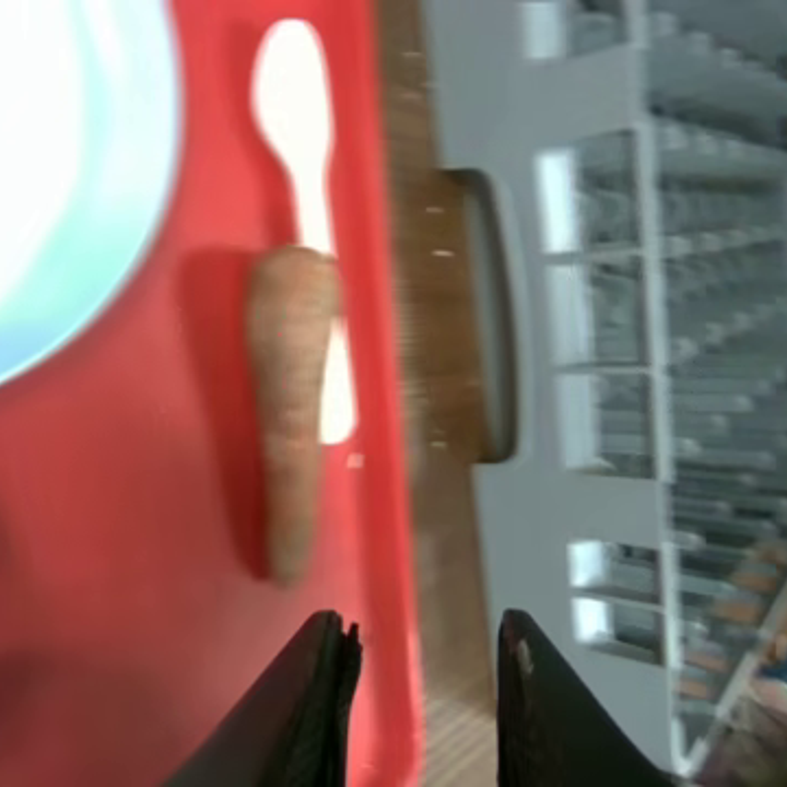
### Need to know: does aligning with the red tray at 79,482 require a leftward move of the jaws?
Yes

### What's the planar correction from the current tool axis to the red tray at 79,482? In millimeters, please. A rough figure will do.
left: 106, down: 46

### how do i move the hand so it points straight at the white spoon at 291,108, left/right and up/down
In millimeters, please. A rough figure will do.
left: 51, up: 53

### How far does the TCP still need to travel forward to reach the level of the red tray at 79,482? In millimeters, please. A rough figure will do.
112

